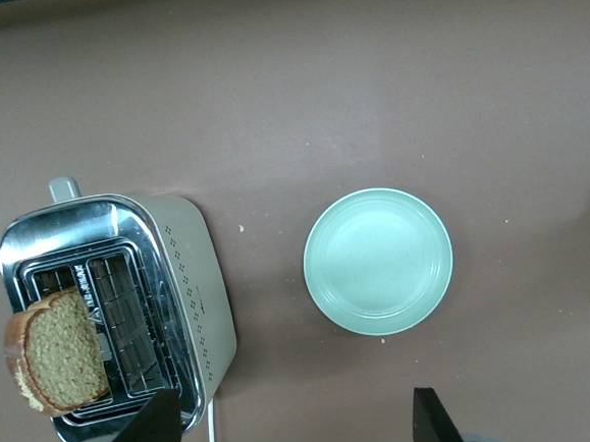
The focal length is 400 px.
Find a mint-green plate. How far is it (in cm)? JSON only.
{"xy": [377, 253], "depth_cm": 54.2}
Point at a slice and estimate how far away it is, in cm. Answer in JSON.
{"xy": [53, 356], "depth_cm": 34.5}
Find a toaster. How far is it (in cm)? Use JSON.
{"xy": [138, 255], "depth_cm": 36.3}
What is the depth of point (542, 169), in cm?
53.9
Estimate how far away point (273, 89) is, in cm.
52.0
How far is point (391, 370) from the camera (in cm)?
57.1
